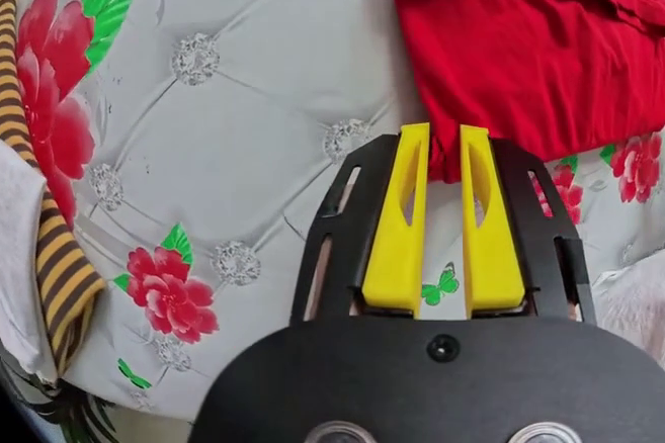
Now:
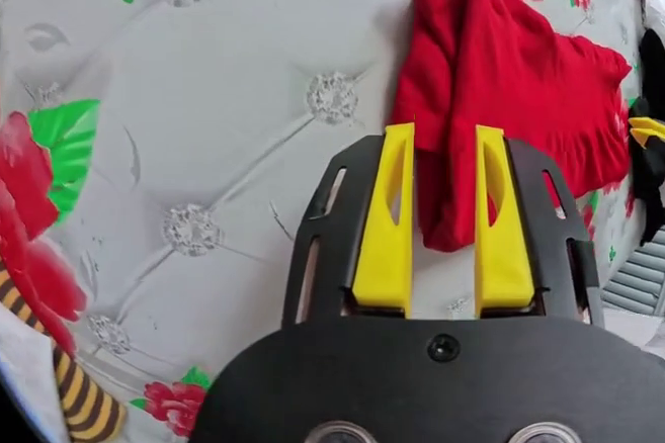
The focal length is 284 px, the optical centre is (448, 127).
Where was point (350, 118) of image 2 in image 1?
out of view
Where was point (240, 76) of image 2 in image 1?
out of view
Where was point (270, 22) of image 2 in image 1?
out of view
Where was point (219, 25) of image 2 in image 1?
out of view
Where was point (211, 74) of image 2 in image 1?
out of view
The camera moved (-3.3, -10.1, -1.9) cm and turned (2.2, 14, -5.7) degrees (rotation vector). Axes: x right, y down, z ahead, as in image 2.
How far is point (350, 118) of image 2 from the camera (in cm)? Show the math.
In image 1: out of view, so can't triangulate
Depth by eye ~ 15.8 cm
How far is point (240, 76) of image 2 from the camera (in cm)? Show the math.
In image 1: out of view, so can't triangulate
Depth by eye ~ 11.9 cm
